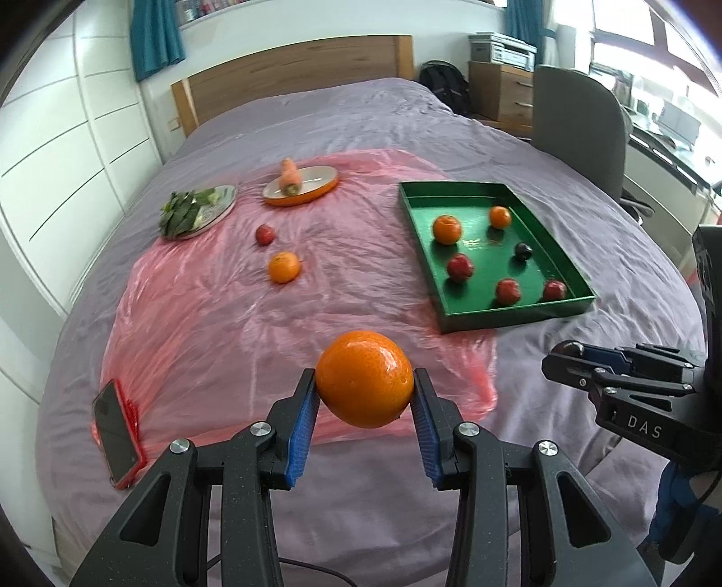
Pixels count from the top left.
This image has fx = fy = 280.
What's the depth to the surface at (430, 524) in m? Answer: ~0.170 metres
Tell me the distance between the surface at (430, 524) and the surface at (429, 285). Measure in m. Answer: ~0.258 metres
The surface at (377, 194) is how far from the surface at (227, 258) in m? Answer: ~0.286 metres
Ranking the surface at (429, 285) and the surface at (227, 258) by distance from the camera, which comes out farther? Answer: The surface at (227, 258)
How much distance separates the camera from the surface at (369, 213) in m? Answer: ~0.442 metres
Guess how far the surface at (377, 194) is from the lens. Measure in m. Answer: ~0.481 metres
What is the distance between the camera and the surface at (434, 305) in m? Answer: ~0.314 metres
